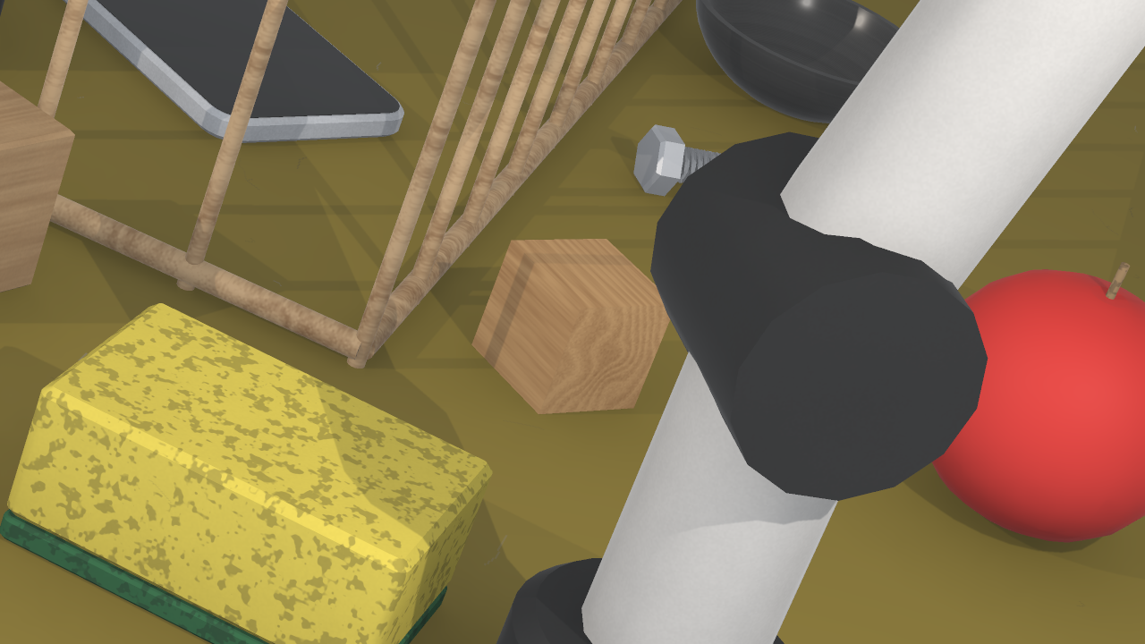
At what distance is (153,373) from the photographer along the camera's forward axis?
2.068 ft

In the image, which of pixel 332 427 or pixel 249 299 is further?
pixel 249 299

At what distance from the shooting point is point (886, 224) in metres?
0.551

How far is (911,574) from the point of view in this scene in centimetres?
75.2

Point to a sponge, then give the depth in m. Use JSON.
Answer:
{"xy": [240, 492], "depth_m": 0.604}

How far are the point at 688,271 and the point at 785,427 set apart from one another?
0.040 meters

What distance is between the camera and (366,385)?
0.741 metres

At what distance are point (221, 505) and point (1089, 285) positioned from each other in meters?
0.275

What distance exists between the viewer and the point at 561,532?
2.330 feet

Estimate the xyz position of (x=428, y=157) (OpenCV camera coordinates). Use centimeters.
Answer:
(-3.6, -4.1, 71.9)

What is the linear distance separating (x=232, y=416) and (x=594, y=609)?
0.090 meters

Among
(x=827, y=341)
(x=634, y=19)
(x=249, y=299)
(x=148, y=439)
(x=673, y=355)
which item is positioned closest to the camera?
(x=827, y=341)

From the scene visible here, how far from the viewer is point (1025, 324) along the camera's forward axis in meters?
0.761

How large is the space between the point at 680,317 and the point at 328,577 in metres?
0.093

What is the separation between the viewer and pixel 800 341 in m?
0.547

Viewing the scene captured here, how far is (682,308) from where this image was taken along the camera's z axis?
57.9cm

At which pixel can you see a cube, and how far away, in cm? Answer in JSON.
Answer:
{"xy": [572, 325], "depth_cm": 74.7}

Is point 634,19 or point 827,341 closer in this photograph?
point 827,341

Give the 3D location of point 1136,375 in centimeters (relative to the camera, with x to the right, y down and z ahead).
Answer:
(14.7, 1.4, 75.5)
